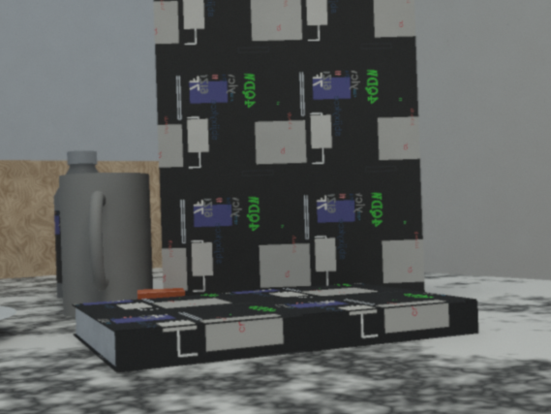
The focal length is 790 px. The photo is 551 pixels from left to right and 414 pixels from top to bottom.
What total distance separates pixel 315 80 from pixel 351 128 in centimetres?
4.6

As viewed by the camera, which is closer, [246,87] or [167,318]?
[167,318]

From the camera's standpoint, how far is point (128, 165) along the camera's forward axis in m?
1.223

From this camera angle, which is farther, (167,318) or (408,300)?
(408,300)

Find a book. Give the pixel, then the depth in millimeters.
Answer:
[265,324], 424 millimeters

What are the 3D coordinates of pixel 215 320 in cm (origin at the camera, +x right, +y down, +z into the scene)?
(-3.2, 6.0, 42.0)

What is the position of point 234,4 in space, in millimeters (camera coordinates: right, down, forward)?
(-32, -158, 618)

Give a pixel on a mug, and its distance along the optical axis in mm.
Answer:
(118, 233), 631 mm

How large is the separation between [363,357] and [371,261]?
21.0 cm

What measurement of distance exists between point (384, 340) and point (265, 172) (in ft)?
0.680

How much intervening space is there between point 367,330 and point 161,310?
0.123 m

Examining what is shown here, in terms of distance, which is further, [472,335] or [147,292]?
[147,292]

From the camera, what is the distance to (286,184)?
0.617 meters

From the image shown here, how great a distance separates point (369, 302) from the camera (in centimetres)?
47.6

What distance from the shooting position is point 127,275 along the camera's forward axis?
24.96 inches

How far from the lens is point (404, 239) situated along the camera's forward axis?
24.32 inches

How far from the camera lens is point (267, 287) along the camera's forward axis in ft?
2.019

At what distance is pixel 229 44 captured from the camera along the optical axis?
0.617 meters

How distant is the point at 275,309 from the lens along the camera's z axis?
45.8cm
